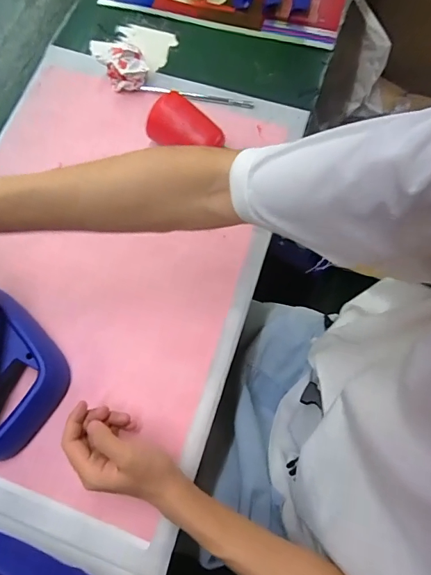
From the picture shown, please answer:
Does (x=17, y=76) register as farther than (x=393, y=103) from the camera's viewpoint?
No

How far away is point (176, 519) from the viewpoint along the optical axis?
377mm

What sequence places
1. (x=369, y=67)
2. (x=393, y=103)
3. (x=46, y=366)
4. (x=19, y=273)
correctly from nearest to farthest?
(x=46, y=366) → (x=19, y=273) → (x=369, y=67) → (x=393, y=103)

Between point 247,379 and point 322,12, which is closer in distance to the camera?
point 247,379

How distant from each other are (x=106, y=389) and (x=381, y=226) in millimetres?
329

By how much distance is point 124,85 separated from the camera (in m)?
0.57

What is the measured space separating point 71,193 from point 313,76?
0.46m

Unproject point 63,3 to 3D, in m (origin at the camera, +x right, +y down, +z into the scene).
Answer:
(-0.249, -0.458, 0.629)

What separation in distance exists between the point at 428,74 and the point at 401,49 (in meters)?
0.10

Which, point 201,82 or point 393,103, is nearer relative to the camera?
point 201,82

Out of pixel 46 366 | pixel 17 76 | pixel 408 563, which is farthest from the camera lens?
pixel 17 76

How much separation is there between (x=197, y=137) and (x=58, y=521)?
0.47 m

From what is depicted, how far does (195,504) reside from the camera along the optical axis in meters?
0.38

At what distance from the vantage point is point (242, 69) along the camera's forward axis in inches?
24.63

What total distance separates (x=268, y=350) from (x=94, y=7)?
0.61 meters

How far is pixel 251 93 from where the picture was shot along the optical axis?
60.4 centimetres

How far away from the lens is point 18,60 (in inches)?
23.28

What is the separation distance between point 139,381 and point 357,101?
36.84 inches

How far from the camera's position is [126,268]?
1.596 feet

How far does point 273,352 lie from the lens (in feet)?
2.06

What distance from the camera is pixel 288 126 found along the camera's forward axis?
588 millimetres

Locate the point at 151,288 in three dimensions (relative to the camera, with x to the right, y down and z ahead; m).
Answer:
(-0.083, 0.002, 0.491)

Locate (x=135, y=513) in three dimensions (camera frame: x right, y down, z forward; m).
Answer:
(-0.087, 0.240, 0.415)
